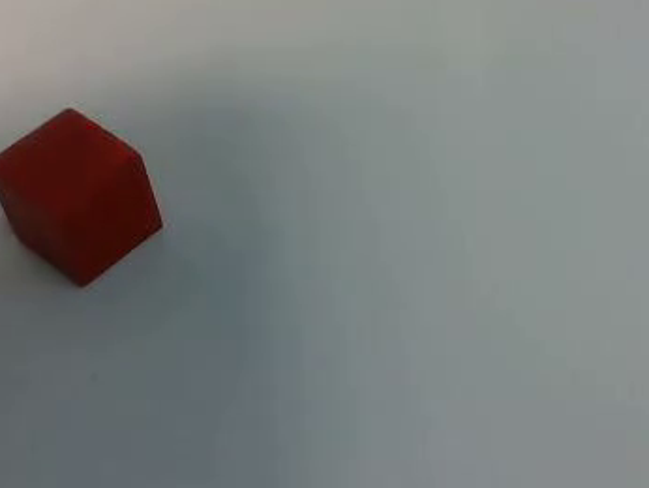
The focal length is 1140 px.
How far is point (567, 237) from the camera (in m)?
0.514
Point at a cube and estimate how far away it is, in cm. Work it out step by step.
Pixel: (72, 194)
Opposite edges: (33, 131), (122, 257)
Span in pixels = sqrt((122 - 33)**2 + (257 - 131)**2) = 154 px
Physical span ~ 6.8 cm
Distance from the camera = focal length * physical span / span in pixels = 1140 * 6.8 / 154 = 50.3 cm
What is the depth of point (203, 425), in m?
0.464
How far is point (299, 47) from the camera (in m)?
0.617
